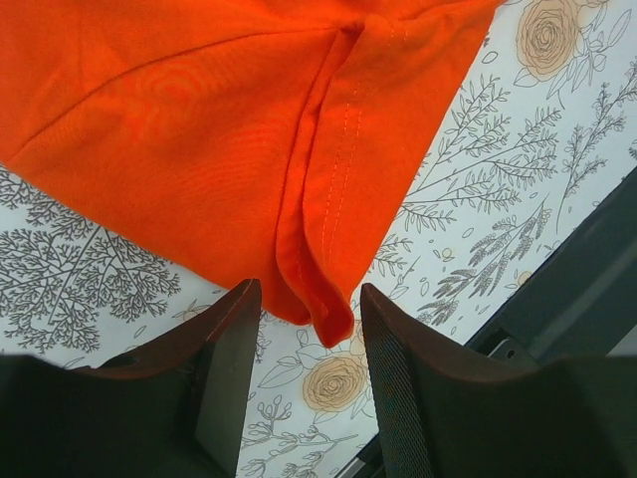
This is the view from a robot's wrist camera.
<question>distance camera the point at (433, 310)
Report lengths in cm.</question>
<answer>22.9</answer>
<question>quick q: the point at (237, 439) under 8 cm from the cam?</question>
<answer>no</answer>
<question>Please compare the point at (412, 229) and the point at (117, 367) and say which is nearer to the camera.</question>
<answer>point at (117, 367)</answer>
<question>So how far away from us is the point at (515, 24) in this picture (cm)?</question>
<answer>18.6</answer>
